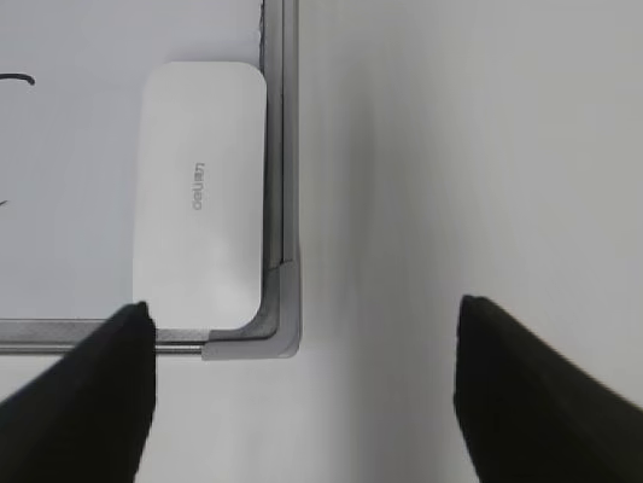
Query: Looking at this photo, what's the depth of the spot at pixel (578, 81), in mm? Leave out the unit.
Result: 323
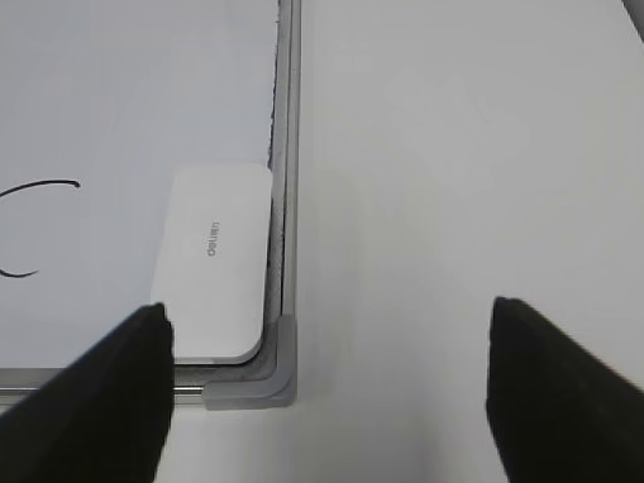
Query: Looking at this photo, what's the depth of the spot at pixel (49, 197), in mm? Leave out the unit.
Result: 410
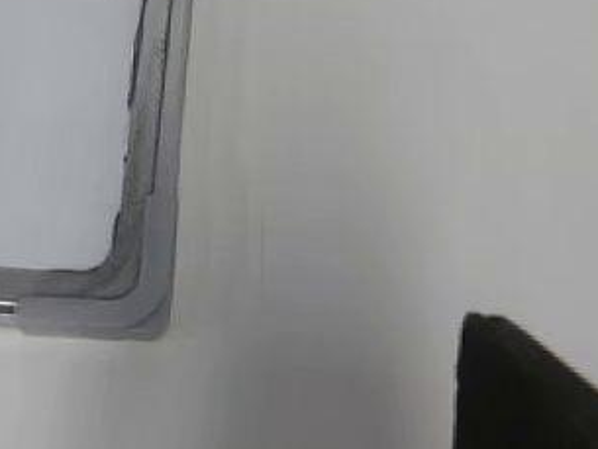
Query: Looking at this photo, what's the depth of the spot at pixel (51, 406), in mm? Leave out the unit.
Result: 307
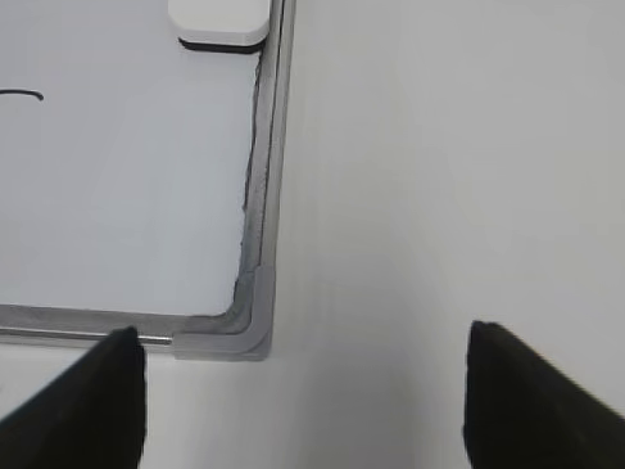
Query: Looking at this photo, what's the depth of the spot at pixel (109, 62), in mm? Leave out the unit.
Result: 388
